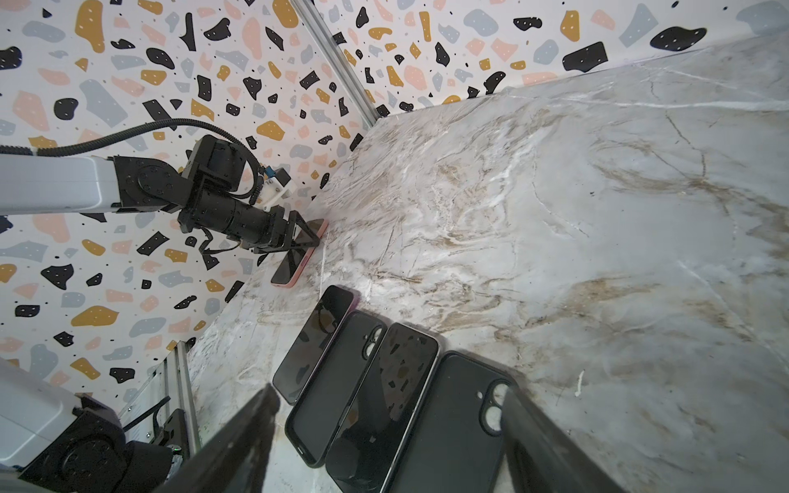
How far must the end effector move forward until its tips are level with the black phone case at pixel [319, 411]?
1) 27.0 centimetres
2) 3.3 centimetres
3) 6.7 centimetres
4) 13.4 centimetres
4)
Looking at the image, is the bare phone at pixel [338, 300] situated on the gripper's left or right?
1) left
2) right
1)
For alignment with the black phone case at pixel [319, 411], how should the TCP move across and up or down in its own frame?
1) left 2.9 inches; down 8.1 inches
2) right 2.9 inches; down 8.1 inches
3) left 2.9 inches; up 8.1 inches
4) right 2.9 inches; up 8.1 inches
1)
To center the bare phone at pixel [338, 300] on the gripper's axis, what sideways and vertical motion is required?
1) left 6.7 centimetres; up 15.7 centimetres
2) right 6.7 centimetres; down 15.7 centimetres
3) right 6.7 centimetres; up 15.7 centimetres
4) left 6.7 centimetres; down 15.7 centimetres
4)
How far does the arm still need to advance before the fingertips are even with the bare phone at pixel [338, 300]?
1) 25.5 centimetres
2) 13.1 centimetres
1)
